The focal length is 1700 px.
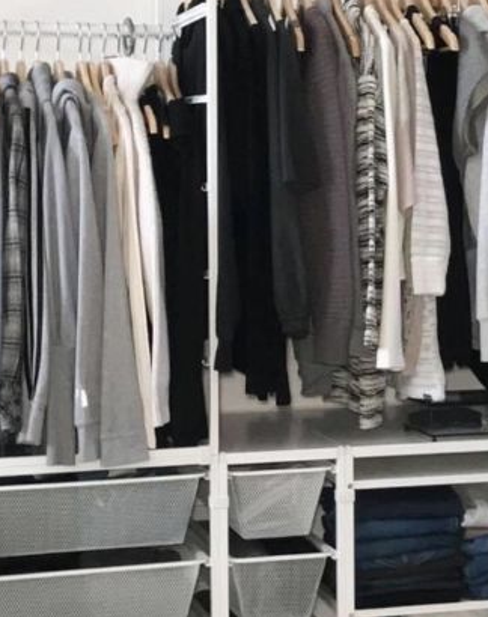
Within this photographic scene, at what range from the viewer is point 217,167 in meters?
3.65

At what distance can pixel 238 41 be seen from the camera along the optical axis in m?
3.73

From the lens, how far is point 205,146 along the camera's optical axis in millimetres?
3692

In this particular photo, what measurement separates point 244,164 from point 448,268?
21.2 inches

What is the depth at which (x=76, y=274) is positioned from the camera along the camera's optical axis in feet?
11.5

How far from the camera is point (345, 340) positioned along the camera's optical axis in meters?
3.71

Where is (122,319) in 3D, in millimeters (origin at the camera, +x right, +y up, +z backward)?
(-252, -23, -3537)

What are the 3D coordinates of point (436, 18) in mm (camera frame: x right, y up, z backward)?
(443, 669, -3897)

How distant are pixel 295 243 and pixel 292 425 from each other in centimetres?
61

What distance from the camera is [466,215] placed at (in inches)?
153

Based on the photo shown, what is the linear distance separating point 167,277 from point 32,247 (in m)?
0.31

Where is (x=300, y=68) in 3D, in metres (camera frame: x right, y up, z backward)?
(0.13, 0.53, -3.76)

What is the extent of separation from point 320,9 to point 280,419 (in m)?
1.04

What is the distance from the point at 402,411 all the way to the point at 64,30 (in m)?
1.27

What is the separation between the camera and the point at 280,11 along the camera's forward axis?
3.85m

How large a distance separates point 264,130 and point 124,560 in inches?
39.2

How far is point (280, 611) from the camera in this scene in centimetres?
381

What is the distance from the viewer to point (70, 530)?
3.65 metres
